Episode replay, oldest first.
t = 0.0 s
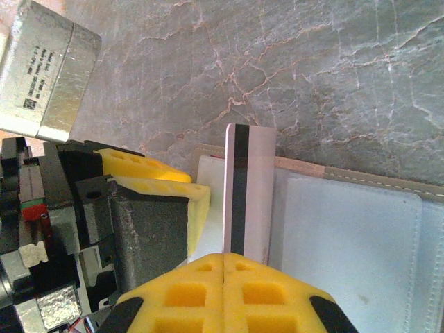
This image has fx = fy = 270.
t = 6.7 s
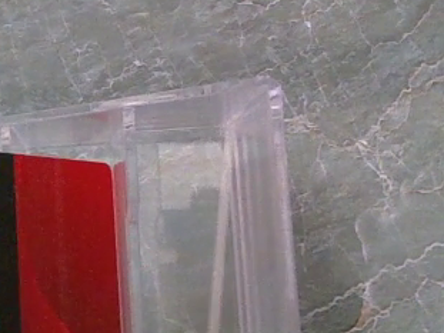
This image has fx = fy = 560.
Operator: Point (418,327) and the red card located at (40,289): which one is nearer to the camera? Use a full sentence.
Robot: Of point (418,327) and the red card located at (40,289), the camera is closer to the red card located at (40,289).
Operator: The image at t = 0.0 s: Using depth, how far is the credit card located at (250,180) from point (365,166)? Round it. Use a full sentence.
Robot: The actual distance between the credit card located at (250,180) and point (365,166) is close to 5 cm.
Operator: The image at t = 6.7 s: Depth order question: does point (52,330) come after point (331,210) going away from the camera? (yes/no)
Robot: no
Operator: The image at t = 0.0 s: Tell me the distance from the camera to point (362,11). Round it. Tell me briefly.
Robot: The camera sees point (362,11) at a depth of 11 cm.
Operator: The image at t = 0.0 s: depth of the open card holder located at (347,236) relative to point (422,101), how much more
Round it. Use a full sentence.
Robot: With point (422,101) set to zero depth, the open card holder located at (347,236) sits at 2 cm.
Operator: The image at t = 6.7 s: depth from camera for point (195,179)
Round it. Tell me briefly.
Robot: Measured from the camera, point (195,179) is 18 cm away.
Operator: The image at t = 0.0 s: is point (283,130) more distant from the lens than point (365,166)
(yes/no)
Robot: yes
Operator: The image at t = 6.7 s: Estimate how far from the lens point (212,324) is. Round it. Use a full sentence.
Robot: From where the picture was taken, point (212,324) is about 18 cm away.
